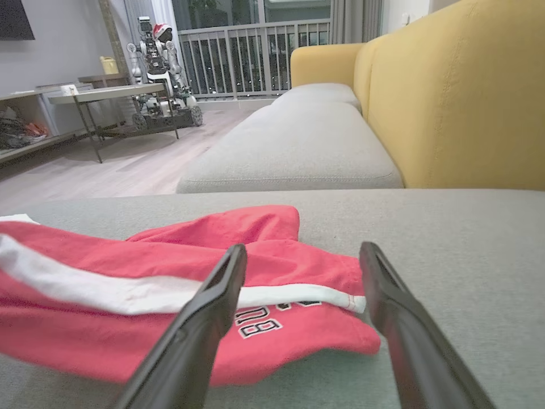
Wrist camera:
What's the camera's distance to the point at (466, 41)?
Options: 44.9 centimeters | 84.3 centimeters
44.9 centimeters
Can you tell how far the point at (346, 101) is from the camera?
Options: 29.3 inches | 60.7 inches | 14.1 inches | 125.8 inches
60.7 inches
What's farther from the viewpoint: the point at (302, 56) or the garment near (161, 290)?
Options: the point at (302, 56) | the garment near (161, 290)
the point at (302, 56)
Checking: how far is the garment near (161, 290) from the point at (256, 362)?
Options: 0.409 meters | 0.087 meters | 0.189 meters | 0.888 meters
0.087 meters
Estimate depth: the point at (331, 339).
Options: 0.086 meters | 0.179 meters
0.179 meters
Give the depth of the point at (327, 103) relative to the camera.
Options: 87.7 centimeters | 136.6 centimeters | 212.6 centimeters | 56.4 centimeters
136.6 centimeters
